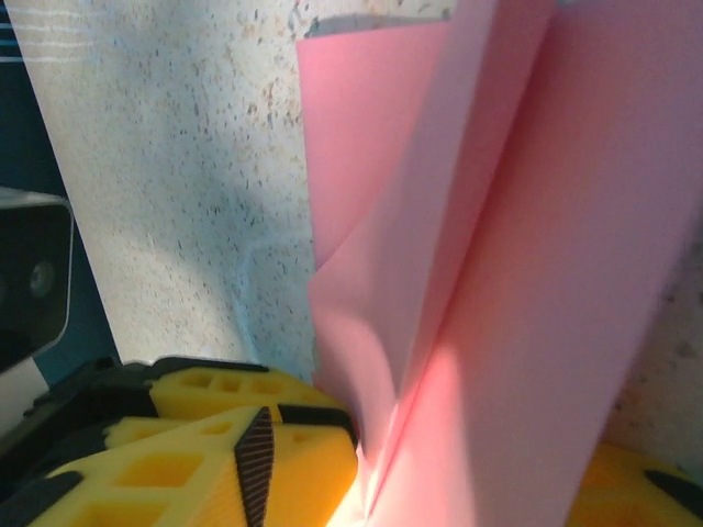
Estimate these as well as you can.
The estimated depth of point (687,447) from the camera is six centimetres.
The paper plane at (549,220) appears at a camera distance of six centimetres.
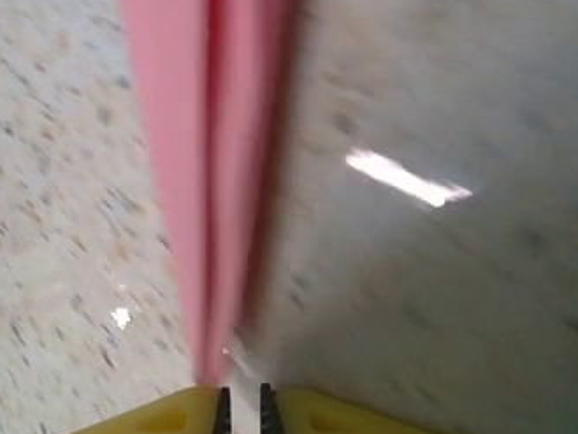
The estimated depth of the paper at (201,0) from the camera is eight centimetres.
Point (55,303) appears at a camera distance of fourteen centimetres.
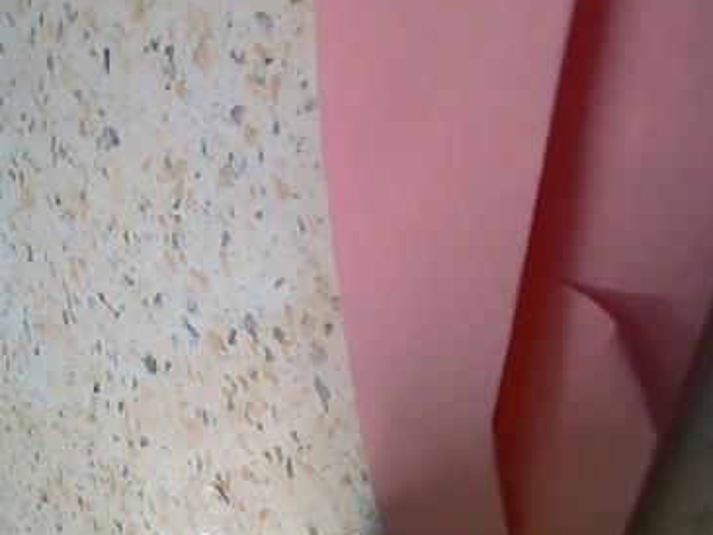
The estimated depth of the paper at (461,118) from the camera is seven centimetres.
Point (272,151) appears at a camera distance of nine centimetres.
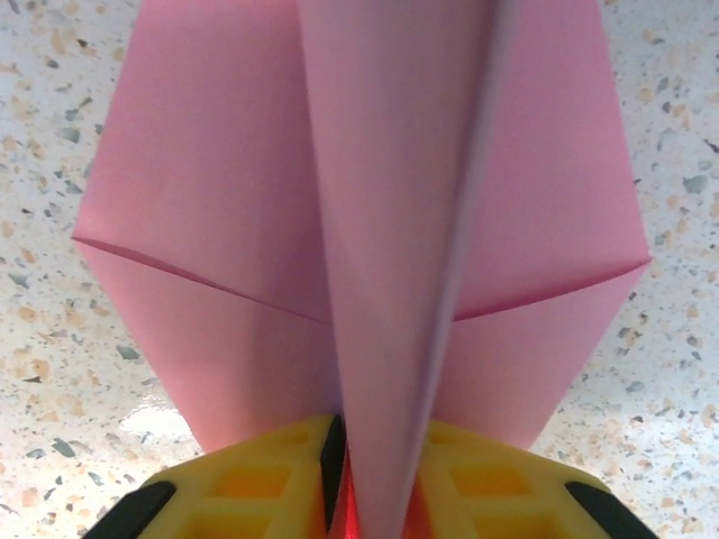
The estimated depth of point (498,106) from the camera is eight centimetres.
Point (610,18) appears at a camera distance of eight centimetres.
